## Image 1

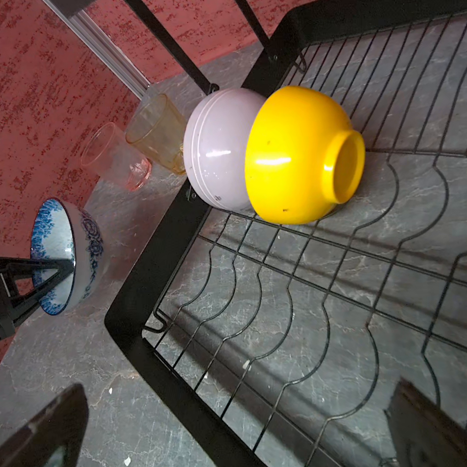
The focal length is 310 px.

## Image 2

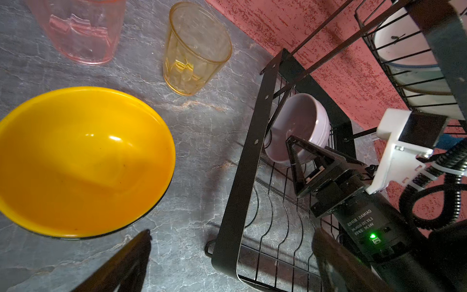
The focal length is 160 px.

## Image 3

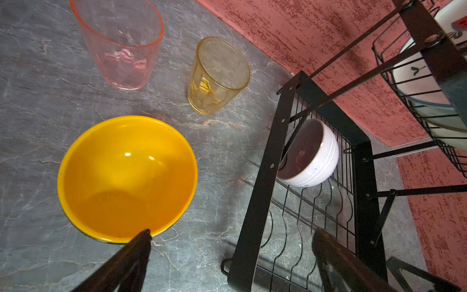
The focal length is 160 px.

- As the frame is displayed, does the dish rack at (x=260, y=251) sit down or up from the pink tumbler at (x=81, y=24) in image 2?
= down
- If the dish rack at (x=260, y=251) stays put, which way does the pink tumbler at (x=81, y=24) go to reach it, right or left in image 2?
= right
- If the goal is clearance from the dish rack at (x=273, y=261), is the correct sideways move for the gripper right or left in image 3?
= left
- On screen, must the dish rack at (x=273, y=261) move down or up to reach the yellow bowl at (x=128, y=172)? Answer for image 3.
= up
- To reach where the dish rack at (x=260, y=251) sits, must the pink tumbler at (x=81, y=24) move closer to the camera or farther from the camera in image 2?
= farther
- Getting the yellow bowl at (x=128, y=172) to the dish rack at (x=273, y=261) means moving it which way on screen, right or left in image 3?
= right
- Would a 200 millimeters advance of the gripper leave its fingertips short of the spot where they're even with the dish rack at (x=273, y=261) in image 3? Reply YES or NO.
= NO
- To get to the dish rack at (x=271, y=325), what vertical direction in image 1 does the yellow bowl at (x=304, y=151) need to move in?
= down
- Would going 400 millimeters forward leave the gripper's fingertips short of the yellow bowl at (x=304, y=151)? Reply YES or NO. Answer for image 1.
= NO
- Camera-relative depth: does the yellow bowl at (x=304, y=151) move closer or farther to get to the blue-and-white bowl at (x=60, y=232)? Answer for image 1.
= farther
